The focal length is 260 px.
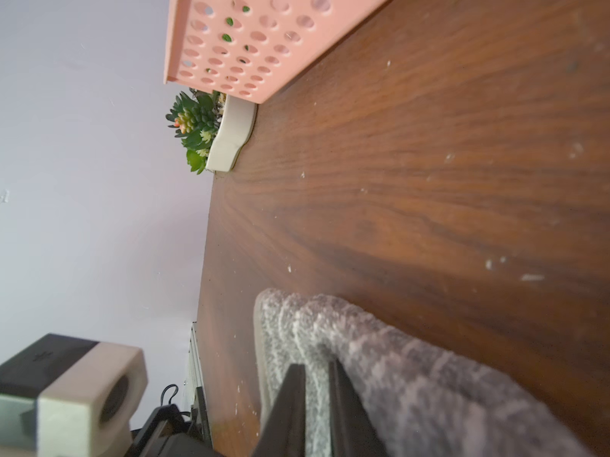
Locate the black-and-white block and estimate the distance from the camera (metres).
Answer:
(62,395), 0.099 metres

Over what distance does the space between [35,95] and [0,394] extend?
60.6cm

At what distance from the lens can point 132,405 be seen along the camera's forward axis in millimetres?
123

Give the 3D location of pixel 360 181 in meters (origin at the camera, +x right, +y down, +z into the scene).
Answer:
(0.028, -0.022, 0.130)

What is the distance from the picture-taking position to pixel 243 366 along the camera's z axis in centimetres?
27.2

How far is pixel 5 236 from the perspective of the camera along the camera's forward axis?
1.565 feet

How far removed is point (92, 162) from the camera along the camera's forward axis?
522mm

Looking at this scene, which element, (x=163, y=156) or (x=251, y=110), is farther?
(x=163, y=156)

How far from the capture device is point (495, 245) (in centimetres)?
7.7

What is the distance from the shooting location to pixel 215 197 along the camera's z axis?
53.6cm

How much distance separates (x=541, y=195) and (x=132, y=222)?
2.196 feet

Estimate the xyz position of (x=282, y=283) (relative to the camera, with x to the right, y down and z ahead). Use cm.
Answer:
(-1.7, 4.0, 20.2)

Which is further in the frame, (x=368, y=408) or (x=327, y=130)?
(x=327, y=130)

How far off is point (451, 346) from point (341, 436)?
4.8 centimetres

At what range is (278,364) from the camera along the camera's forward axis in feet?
0.390

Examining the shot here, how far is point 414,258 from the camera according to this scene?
10.0cm

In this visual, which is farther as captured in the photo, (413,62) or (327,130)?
(327,130)

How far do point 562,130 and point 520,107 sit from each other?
1.3 cm
